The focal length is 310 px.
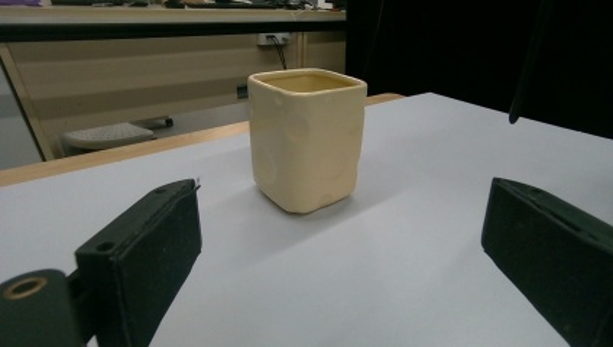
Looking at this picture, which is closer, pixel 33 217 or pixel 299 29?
pixel 33 217

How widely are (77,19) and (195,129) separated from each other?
103.4 cm

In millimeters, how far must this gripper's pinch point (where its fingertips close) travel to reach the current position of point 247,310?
119

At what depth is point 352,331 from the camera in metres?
0.181

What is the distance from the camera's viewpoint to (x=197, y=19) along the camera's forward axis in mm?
1216

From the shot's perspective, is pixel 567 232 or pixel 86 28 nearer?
pixel 567 232

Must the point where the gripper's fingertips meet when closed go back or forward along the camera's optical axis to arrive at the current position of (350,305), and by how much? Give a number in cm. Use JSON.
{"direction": "forward", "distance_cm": 8.3}

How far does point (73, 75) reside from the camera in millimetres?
1118

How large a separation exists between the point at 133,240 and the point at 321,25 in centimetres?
139.5

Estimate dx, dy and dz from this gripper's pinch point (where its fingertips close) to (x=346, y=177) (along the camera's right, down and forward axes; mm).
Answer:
(26, -4, 169)

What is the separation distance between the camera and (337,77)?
0.284 meters

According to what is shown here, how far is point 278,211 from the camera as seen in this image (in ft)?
0.929

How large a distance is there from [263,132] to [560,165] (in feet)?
1.205

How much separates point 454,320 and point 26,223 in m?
0.333

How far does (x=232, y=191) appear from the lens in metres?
0.311

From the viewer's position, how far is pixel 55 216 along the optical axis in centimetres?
26.9

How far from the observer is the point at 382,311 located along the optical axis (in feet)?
0.636

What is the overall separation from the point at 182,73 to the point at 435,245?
1342mm

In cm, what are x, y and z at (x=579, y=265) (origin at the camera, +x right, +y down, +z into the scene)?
(5.4, 1.8, 6.2)

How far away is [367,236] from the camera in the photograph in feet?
0.844

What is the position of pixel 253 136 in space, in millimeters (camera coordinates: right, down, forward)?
(-47, -33, 277)

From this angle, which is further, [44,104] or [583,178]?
[44,104]

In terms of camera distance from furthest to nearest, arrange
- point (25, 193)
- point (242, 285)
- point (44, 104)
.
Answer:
point (44, 104) > point (25, 193) > point (242, 285)

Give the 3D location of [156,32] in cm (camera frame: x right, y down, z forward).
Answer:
(-45.5, -42.8, 94.5)

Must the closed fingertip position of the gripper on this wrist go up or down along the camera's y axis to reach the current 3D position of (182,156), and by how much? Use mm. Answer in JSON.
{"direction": "up", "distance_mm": 28}

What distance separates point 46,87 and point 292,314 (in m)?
1.330

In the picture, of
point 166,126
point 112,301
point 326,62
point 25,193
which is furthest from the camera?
point 166,126
